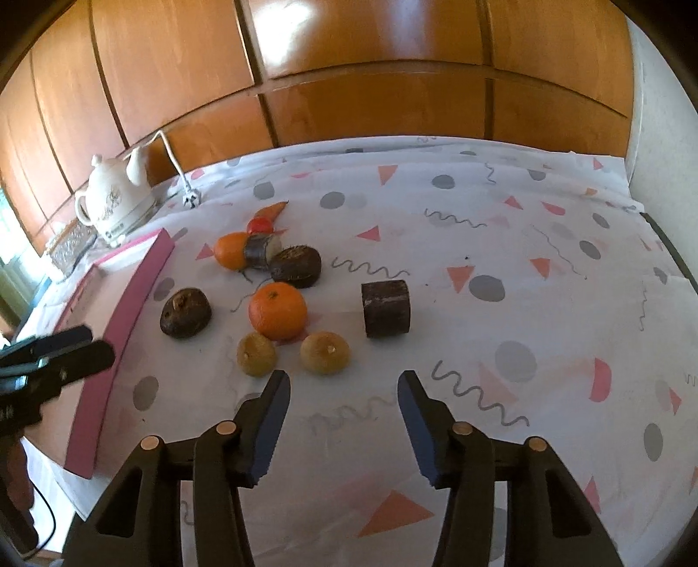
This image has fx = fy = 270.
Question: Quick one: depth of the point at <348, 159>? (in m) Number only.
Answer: 0.371

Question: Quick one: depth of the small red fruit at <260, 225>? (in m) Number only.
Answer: 0.258

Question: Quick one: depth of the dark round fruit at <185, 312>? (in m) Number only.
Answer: 0.184

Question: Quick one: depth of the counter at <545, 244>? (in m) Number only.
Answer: 0.208

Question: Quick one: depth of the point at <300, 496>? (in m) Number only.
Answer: 0.110

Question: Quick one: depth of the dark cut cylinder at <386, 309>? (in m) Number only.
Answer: 0.152

